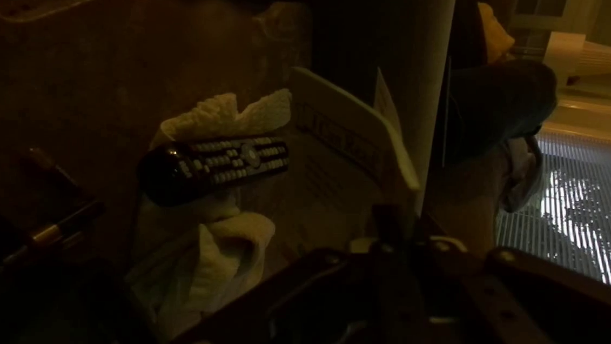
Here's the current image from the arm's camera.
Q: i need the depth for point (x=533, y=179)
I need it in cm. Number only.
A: 123.5
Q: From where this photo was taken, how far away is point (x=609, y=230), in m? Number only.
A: 1.765
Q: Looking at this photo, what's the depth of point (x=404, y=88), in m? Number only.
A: 0.549
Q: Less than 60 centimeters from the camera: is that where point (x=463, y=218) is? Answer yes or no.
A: No
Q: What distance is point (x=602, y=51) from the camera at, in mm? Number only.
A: 3920
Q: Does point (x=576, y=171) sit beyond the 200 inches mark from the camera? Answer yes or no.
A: No
